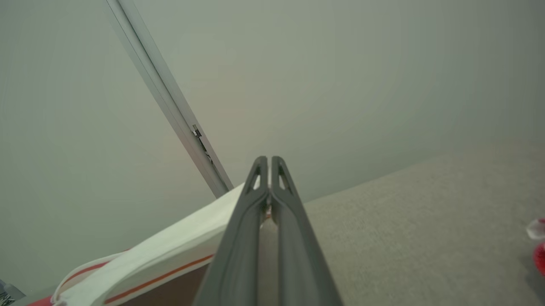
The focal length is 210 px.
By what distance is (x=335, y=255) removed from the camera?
0.21 metres

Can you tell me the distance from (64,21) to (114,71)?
14.6 centimetres

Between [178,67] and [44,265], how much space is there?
921 millimetres

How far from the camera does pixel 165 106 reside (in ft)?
1.70

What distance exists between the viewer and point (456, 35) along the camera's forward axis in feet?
1.48

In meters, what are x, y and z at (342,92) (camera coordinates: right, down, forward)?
(0.173, -0.142, 0.505)

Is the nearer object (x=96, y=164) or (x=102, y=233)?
(x=96, y=164)

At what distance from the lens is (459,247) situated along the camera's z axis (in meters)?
0.17

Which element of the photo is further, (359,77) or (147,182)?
(147,182)

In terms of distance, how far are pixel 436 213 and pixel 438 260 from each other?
6.2cm

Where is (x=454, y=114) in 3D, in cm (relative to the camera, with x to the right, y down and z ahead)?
(46.7, -9.2, 51.3)

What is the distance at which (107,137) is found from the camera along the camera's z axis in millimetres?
544

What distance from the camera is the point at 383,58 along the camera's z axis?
475mm

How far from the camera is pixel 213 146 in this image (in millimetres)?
563

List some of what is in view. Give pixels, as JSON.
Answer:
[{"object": "white sleeve", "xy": [170, 250]}]

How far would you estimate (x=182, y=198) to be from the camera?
610mm

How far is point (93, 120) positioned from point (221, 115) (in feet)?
1.10

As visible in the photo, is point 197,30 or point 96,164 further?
point 96,164
